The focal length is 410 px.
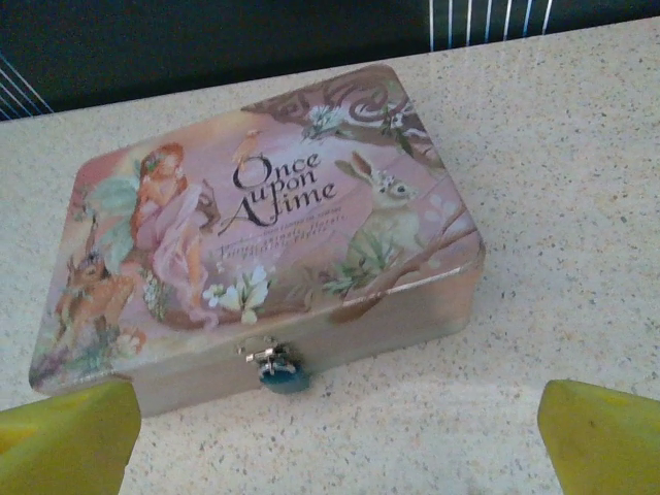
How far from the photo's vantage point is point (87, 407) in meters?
0.078

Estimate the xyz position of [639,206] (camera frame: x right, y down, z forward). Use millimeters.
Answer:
(214, -31, 277)

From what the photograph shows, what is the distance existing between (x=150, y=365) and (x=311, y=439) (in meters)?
0.107

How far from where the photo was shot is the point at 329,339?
0.221 meters

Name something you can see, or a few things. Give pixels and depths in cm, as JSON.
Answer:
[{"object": "pink illustrated tin", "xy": [259, 217], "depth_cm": 23.5}, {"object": "padlock", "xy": [281, 374], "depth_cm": 22.8}]

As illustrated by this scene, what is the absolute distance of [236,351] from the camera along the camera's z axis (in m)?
0.202

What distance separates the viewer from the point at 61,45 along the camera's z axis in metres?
0.470

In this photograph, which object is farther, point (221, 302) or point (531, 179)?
point (531, 179)

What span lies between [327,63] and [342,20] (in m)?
0.053

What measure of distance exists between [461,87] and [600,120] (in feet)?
0.397

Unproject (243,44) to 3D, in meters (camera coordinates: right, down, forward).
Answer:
(-0.099, -0.233, 0.451)

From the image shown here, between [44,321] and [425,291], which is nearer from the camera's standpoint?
[425,291]

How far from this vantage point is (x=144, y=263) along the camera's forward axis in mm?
234

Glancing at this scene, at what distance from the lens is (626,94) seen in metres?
0.333

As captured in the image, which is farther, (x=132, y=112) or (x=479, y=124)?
(x=132, y=112)

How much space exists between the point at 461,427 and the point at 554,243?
14.1 centimetres

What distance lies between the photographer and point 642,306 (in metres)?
0.243

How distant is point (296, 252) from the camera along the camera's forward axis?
0.708ft
